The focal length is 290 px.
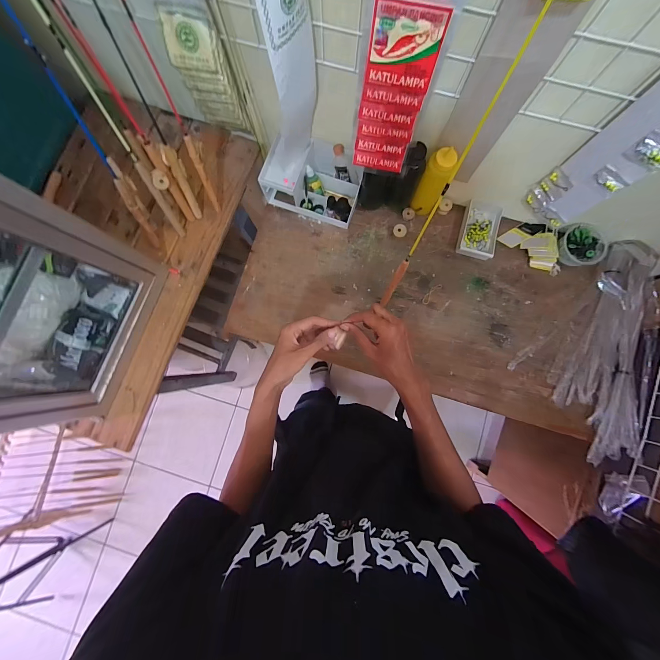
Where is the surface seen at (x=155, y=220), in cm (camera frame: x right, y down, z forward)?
(-40.8, -25.6, 67.6)

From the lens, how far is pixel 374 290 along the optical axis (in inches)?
29.08

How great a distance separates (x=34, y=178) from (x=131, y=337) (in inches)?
17.06

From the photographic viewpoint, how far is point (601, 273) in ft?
2.286

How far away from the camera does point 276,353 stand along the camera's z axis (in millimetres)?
445

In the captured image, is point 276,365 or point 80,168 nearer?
point 276,365

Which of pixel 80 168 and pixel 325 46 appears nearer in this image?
pixel 325 46

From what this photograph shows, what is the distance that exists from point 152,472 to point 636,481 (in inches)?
69.41

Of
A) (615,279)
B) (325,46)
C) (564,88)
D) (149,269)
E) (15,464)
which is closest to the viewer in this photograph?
(564,88)

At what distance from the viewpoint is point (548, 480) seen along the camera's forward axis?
881 mm

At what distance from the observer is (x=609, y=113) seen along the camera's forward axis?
0.444 m

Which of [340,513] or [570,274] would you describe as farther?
[570,274]

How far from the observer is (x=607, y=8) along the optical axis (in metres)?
0.341

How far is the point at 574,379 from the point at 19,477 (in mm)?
1945

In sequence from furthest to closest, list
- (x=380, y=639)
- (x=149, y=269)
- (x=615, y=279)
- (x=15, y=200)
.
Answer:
(x=615, y=279) > (x=149, y=269) > (x=15, y=200) > (x=380, y=639)

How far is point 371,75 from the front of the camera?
0.444 m

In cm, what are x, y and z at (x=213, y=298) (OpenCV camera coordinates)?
(-45.1, -12.1, 112.0)

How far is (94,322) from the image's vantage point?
0.571 meters

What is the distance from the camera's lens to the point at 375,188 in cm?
71.6

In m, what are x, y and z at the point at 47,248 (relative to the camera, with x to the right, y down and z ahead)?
(-0.422, -0.122, 0.432)

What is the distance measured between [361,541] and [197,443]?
145.1cm

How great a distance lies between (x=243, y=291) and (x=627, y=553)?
1010mm

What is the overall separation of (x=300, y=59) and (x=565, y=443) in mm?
1102
